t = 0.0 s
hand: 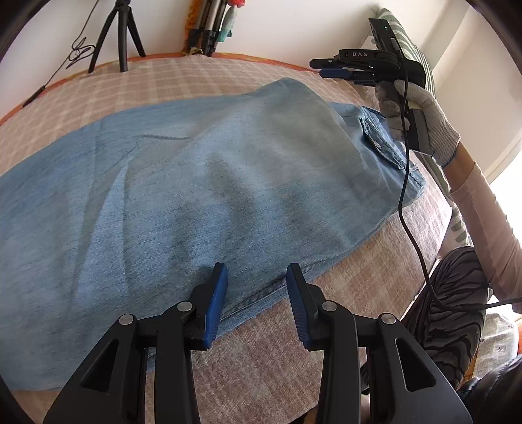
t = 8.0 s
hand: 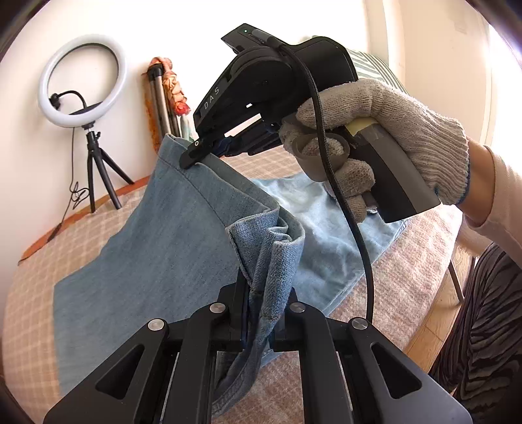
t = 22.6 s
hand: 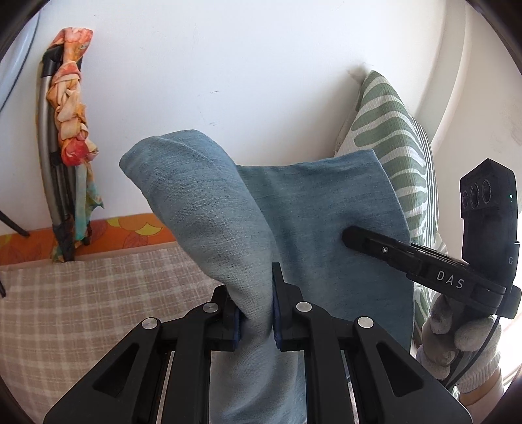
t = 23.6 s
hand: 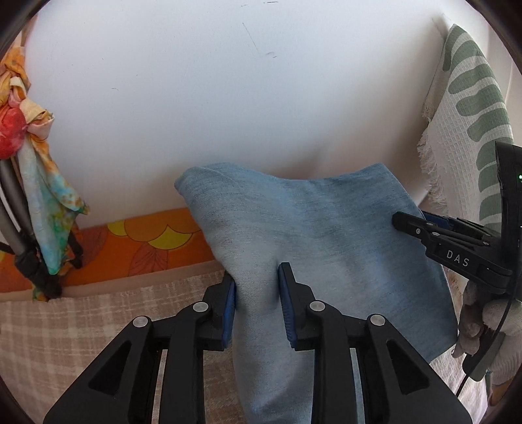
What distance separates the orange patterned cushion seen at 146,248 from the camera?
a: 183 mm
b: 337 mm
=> a
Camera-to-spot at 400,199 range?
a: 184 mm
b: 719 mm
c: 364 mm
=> a
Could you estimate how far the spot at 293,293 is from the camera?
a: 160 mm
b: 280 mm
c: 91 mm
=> c
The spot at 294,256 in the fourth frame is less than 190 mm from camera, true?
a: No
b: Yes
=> b
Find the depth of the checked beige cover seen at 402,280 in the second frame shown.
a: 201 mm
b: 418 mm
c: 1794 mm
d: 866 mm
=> a
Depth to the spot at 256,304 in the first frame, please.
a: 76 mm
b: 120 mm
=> b
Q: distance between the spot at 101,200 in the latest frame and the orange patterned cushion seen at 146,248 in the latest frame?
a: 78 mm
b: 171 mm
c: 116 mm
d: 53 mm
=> a
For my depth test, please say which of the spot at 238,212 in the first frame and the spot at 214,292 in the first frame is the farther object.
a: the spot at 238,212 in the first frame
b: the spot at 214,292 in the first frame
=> a
